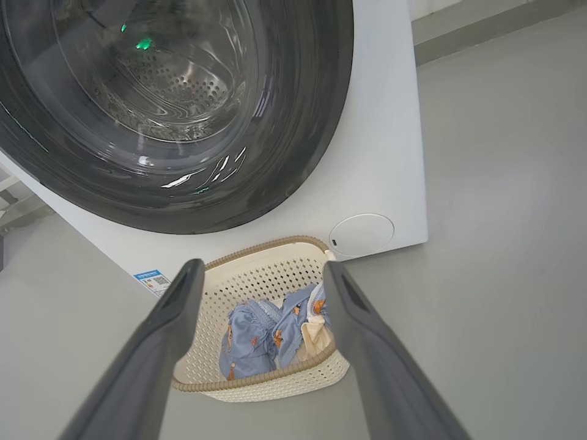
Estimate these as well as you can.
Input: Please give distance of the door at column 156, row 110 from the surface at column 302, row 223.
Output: 0.28 meters
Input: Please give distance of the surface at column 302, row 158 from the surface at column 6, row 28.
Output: 0.37 meters
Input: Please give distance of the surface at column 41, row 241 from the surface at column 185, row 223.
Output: 1.23 meters
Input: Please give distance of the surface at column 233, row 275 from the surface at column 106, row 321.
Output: 0.43 meters
